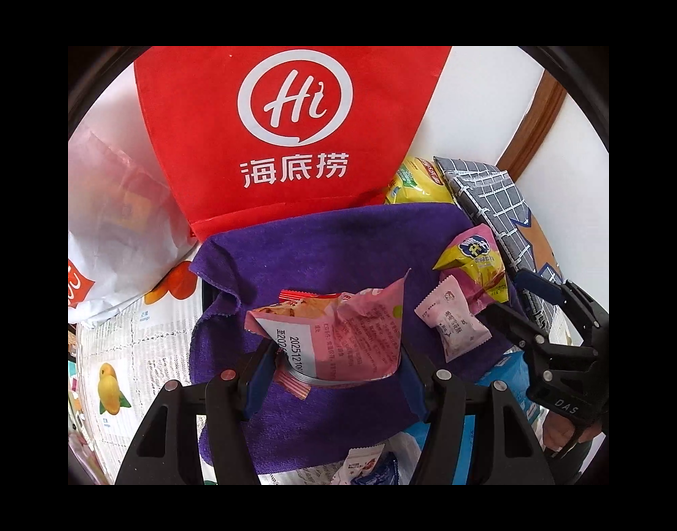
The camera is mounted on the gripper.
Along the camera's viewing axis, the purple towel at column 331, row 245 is 8.7 inches out.
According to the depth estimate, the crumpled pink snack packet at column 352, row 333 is 3.6 inches from the camera.
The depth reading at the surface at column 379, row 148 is 6.2 inches.
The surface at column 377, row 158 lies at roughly 6.6 inches from the camera.
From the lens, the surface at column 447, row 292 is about 7.1 inches away.
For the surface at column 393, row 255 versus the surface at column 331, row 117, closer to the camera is the surface at column 331, row 117.
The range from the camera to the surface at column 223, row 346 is 5.5 inches.
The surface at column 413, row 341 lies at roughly 7.2 inches from the camera.
